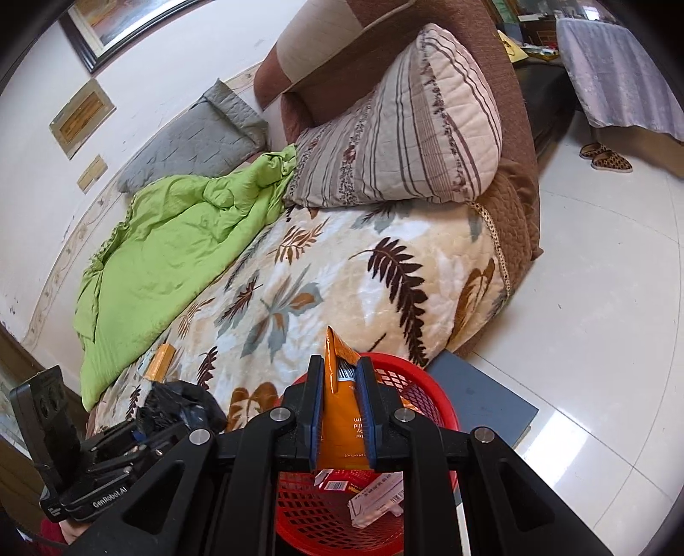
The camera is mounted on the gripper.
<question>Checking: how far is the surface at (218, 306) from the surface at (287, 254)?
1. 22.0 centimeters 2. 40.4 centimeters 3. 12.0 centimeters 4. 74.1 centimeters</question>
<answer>1</answer>
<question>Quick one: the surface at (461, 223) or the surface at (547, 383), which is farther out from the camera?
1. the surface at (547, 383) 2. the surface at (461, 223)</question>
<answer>1</answer>
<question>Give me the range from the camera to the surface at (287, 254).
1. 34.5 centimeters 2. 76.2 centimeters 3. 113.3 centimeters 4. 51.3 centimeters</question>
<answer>4</answer>
